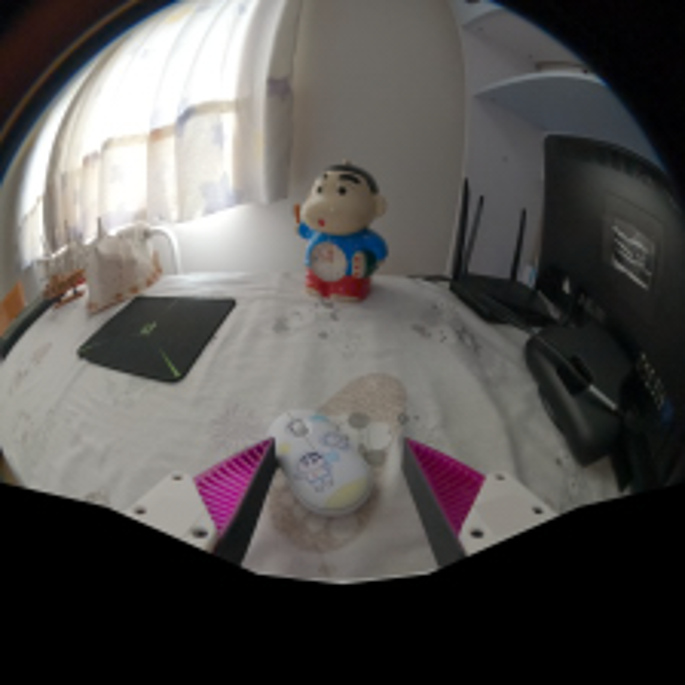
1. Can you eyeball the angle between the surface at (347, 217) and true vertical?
3 deg
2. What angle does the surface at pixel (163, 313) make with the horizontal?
0 deg
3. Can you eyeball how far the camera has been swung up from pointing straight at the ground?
54 deg
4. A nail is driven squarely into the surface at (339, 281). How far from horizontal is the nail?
5 deg
